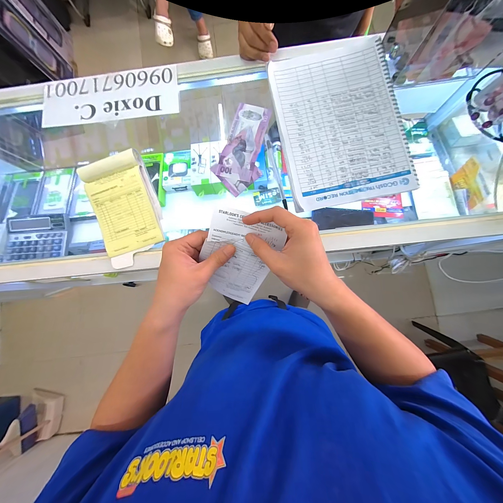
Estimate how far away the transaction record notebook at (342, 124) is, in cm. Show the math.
Edge pixels: (324, 50), (358, 201)
True size: about 27.8 cm
Size in the image = sqrt((358 - 324)^2 + (201 - 50)^2) = 155 px
Focal length: about 210 px
Depth = focal length * true size / size in the image = 210 * 27.8 / 155 = 37.7 cm
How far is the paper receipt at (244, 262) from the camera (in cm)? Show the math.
Edge pixels: (246, 212), (215, 290)
True size: about 12.6 cm
Size in the image = sqrt((246 - 215)^2 + (290 - 212)^2) = 84 px
Depth = focal length * true size / size in the image = 210 * 12.6 / 84 = 31.5 cm
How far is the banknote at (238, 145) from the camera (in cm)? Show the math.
Edge pixels: (266, 108), (229, 191)
True size: about 16.9 cm
Size in the image = sqrt((266 - 229)^2 + (191 - 108)^2) = 91 px
Depth = focal length * true size / size in the image = 210 * 16.9 / 91 = 39.0 cm
